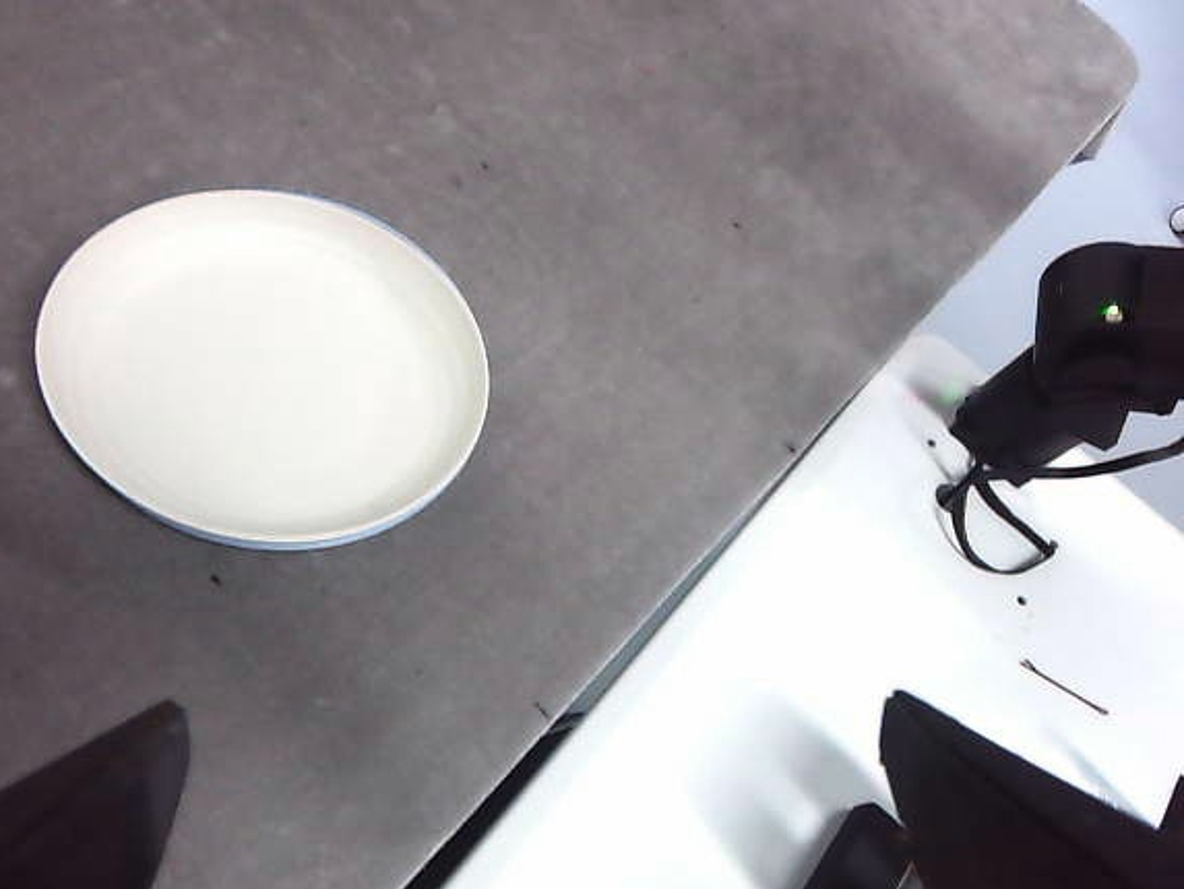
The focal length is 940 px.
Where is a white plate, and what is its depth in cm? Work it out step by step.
Position in the image: (259, 360)
Edges: (38, 370), (486, 370)
Span in pixels = 486 - 38 = 448 px
True span ~ 20.7 cm
Depth = focal length * true span / span in pixels = 940 * 20.7 / 448 = 43.4 cm
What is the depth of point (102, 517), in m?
0.414
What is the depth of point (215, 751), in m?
0.387
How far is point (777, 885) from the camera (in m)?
0.429
